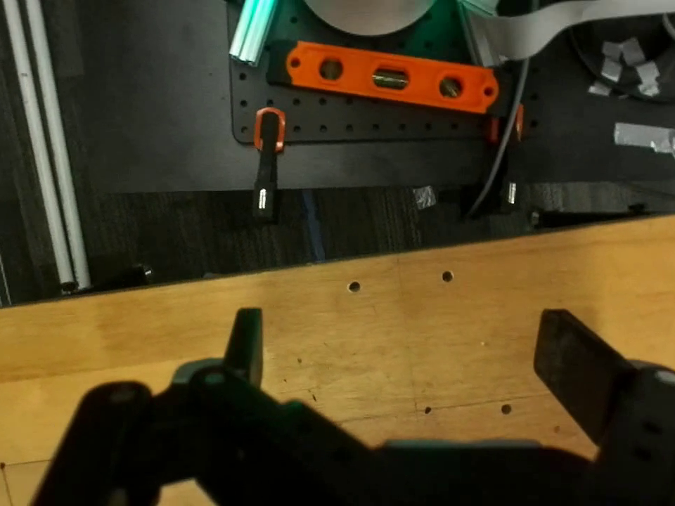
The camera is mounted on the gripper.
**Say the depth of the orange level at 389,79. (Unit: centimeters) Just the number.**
47.7

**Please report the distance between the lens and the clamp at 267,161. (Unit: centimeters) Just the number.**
46.9

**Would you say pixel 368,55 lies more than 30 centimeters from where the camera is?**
Yes

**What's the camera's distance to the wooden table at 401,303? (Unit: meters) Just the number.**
0.453

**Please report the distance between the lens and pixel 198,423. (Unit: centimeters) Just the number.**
10.9

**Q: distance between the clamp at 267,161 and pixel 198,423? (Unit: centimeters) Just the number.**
38.1

